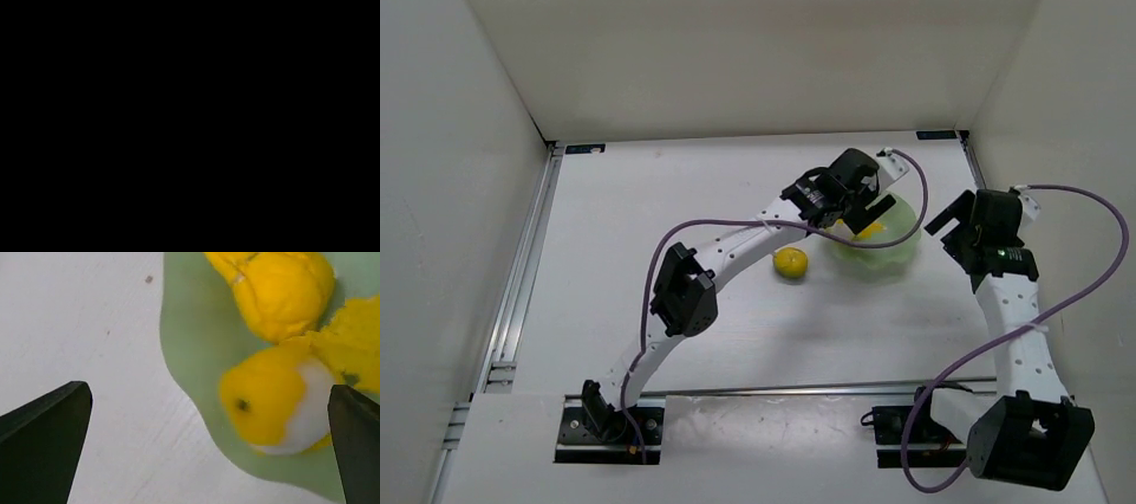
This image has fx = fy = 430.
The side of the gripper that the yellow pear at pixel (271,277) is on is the right.
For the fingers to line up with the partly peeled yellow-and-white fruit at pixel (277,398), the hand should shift 31 mm to the right.
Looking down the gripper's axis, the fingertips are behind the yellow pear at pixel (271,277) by 101 mm.
